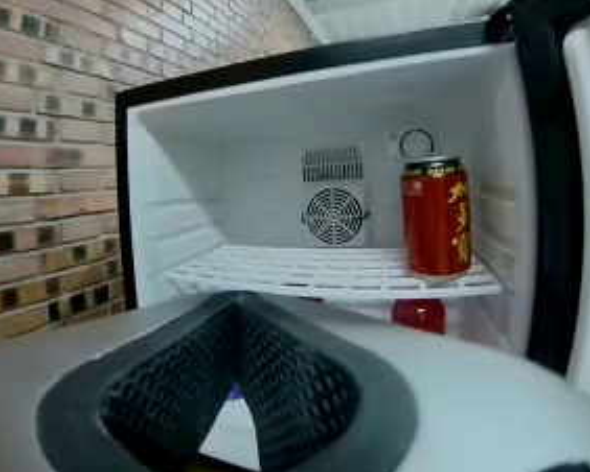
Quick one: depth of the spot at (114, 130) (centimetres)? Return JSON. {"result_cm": 71.9}
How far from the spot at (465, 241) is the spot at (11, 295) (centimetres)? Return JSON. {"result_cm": 78.3}
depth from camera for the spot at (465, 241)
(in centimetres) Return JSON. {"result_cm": 29.5}
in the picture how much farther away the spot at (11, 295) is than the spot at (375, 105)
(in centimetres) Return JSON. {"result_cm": 15.1}
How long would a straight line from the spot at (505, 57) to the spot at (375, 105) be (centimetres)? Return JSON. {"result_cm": 18.9}
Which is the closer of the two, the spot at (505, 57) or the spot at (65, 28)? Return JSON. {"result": "spot at (505, 57)"}
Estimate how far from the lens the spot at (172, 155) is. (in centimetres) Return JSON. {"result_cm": 36.8}
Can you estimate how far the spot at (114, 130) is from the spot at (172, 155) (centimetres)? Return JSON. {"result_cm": 50.8}
